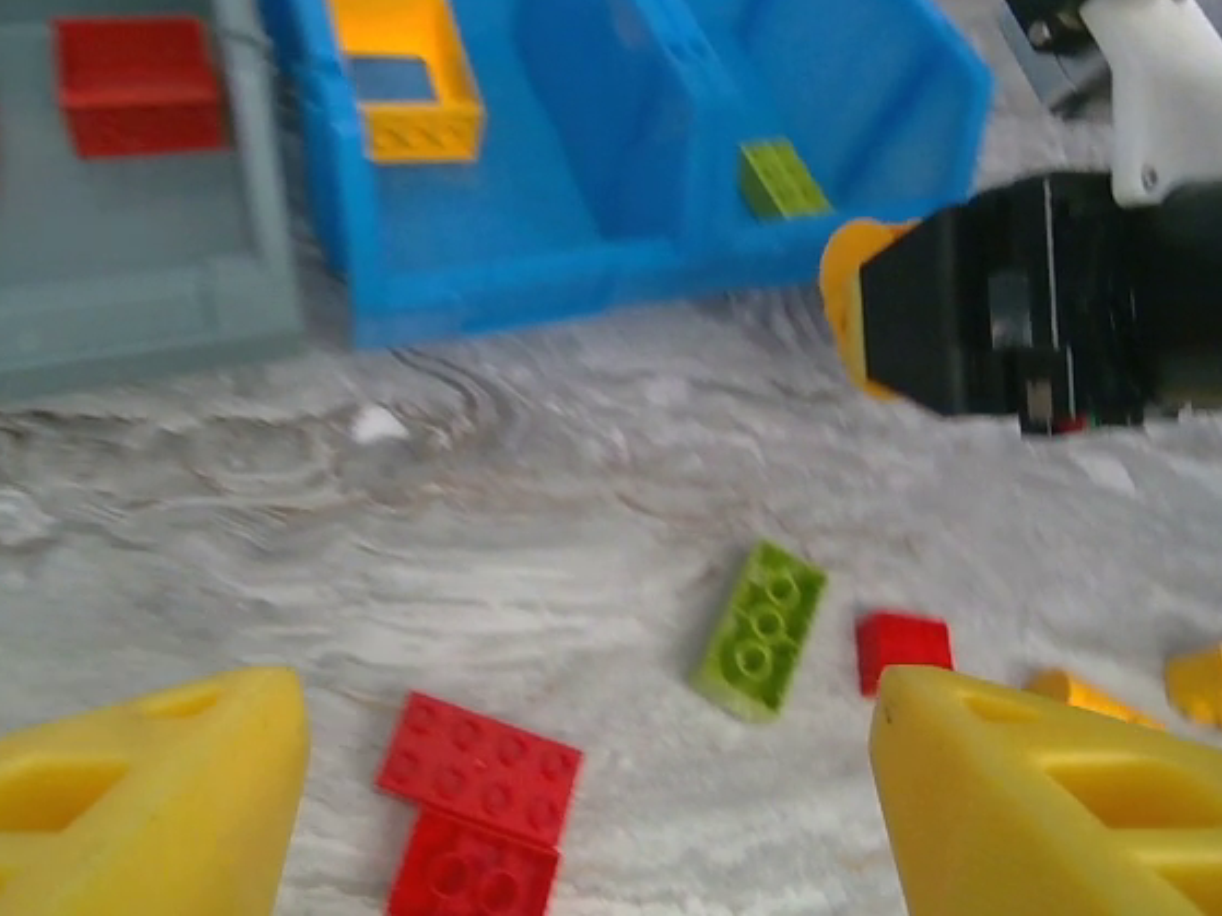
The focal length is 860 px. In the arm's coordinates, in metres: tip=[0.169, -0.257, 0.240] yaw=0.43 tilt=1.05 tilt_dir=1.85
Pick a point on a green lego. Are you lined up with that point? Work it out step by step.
Green lego: pixel (748, 665)
Where the gripper would land if it went straight down: (420, 870)
Error right in the image ≈ 0.117 m
Error up in the image ≈ 0.071 m
Image right, in the arm's axes = (cos(yaw), sin(yaw)) = (cos(0.43), sin(0.43)) = (0.909, 0.417)
Image up, in the arm's axes = (-sin(yaw), cos(yaw)) = (-0.417, 0.909)
Move = error right × image right + error up × image up = 0.117 × (0.909, 0.417) + 0.071 × (-0.417, 0.909) = (0.077, 0.113) m
Target = tip + move = (0.169, -0.257) + (0.077, 0.113) = (0.246, -0.144) m
Distance to move = √(0.077² + 0.113²) = 0.137 m
Lined up (within 0.02 m)? 0.137 ≥ 0.02, so no
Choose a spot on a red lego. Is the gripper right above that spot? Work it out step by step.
Red lego: pixel (888, 637)
Where the gripper would land if it went straight down: (420, 870)
Error right in the image ≈ 0.177 m
Error up in the image ≈ 0.085 m
Image right, in the arm's axes = (cos(yaw), sin(yaw)) = (cos(0.43), sin(0.43)) = (0.909, 0.417)
Image up, in the arm's axes = (-sin(yaw), cos(yaw)) = (-0.417, 0.909)
Move = error right × image right + error up × image up = 0.177 × (0.909, 0.417) + 0.085 × (-0.417, 0.909) = (0.125, 0.151) m
Target = tip + move = (0.169, -0.257) + (0.125, 0.151) = (0.294, -0.106) m
Distance to move = √(0.125² + 0.151²) = 0.196 m
Lined up (within 0.02 m)? 0.196 ≥ 0.02, so no
